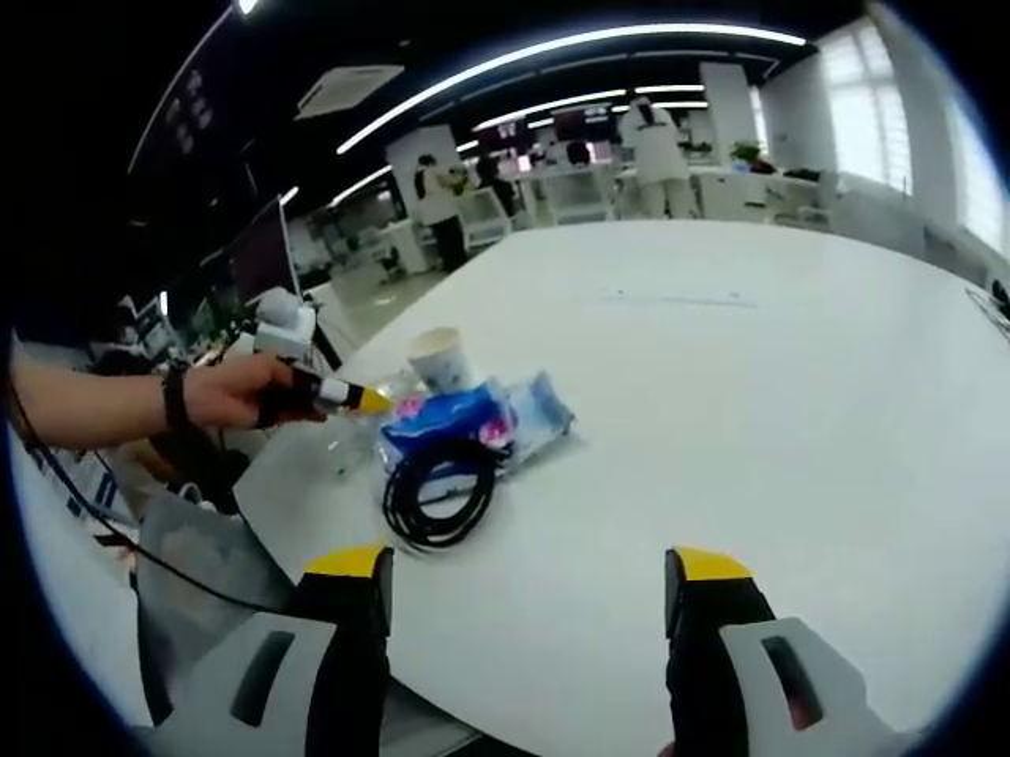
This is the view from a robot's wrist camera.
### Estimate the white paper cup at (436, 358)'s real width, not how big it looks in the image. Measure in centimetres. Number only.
6.1

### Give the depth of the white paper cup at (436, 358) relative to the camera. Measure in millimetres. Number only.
363

